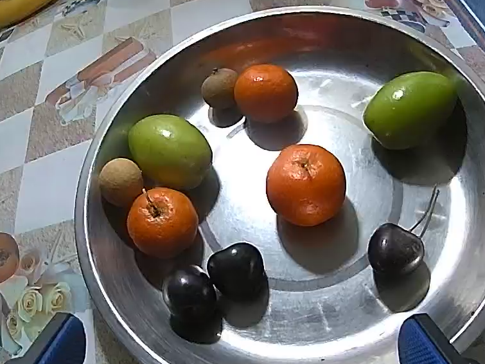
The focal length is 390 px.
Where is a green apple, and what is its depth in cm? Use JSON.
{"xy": [171, 149], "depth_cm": 20.5}
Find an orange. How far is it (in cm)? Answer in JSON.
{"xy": [306, 175], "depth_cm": 17.9}
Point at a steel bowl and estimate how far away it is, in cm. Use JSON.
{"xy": [303, 352], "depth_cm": 17.6}
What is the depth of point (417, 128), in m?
0.188
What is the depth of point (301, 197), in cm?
17.9
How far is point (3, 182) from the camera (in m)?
0.274
